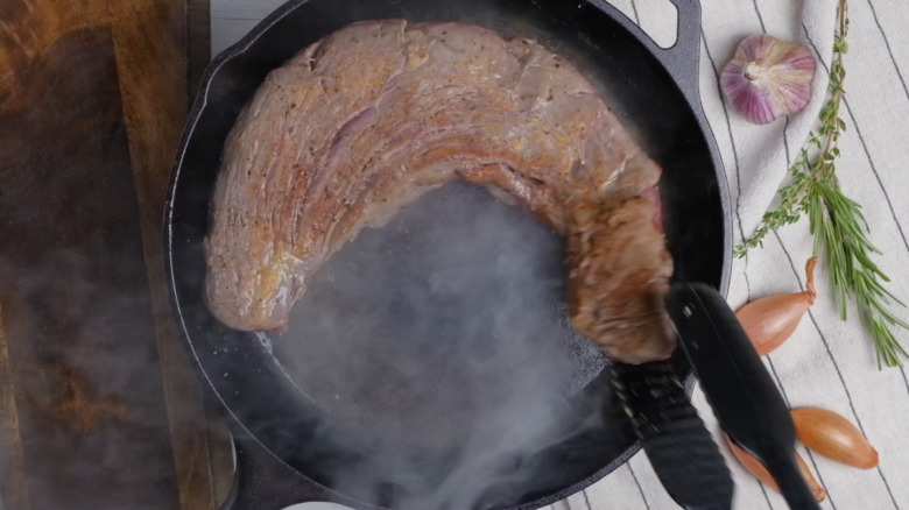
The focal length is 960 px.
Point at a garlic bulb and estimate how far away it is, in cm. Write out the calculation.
Pixel: (768, 78)
Edges: (725, 93), (814, 62)
Size in the image = √((814 − 725)² + (93 − 62)²) = 94 px
Actual size ≈ 5.3 cm
Depth = focal length × actual size ÷ size in the image = 960 × 5.3 ÷ 94 = 54.1 cm
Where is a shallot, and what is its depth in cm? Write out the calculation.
Pixel: (766, 474)
Edges: (726, 443), (826, 493)
Size in the image = √((826 − 726)² + (493 − 443)²) = 112 px
Actual size ≈ 6.8 cm
Depth = focal length × actual size ÷ size in the image = 960 × 6.8 ÷ 112 = 58.3 cm
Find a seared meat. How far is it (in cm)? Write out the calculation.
Pixel: (418, 143)
Edges: (226, 154), (653, 185)
Size in the image = √((653 − 226)² + (185 − 154)²) = 428 px
Actual size ≈ 21.8 cm
Depth = focal length × actual size ÷ size in the image = 960 × 21.8 ÷ 428 = 48.9 cm
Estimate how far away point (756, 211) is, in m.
0.555
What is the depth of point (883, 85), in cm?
55.9
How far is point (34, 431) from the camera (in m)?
0.514
